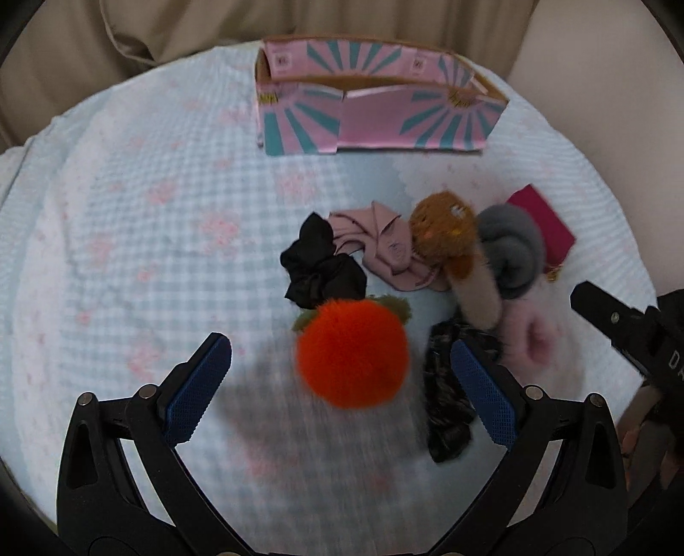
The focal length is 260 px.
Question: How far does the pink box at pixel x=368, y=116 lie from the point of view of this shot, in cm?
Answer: It's about 25.6 cm away.

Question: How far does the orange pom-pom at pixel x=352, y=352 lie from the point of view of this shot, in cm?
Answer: It's about 14.4 cm away.

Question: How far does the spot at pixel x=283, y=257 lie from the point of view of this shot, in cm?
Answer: It's about 20.6 cm away.

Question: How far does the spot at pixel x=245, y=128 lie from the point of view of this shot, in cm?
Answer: It's about 30.6 cm away.

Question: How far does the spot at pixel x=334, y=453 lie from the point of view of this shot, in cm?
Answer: It's about 15.5 cm away.

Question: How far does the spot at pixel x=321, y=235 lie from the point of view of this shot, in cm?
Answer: It's about 19.7 cm away.

